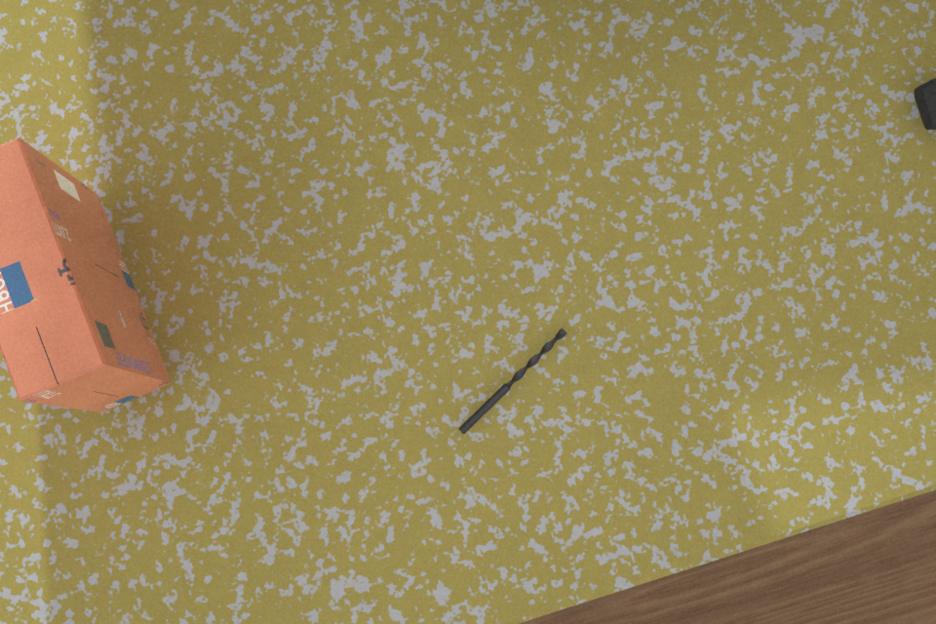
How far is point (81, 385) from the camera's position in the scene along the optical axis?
382 mm

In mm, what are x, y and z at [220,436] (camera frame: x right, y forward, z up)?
(-92, 446, -46)

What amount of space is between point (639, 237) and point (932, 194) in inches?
4.45

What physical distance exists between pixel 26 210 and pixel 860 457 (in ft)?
0.994

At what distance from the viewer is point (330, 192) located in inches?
18.01

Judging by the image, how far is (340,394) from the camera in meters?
0.448

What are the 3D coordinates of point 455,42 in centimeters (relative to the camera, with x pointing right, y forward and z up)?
(-0.5, 46.5, 10.4)

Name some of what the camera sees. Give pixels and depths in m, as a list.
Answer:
- box [67, 292]: 0.369 m

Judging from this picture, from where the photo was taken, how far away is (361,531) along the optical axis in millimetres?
442

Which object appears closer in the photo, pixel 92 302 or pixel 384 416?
pixel 92 302

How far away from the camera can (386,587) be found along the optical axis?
0.439 metres

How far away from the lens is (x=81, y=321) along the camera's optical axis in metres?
0.368

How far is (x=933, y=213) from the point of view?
0.456 meters

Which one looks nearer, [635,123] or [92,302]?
[92,302]

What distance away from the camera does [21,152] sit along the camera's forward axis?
0.375 meters

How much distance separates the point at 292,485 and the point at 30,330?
11.8 centimetres

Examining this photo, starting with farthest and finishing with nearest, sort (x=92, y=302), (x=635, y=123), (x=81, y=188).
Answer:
(x=635, y=123) → (x=81, y=188) → (x=92, y=302)

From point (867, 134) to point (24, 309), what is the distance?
12.20 inches
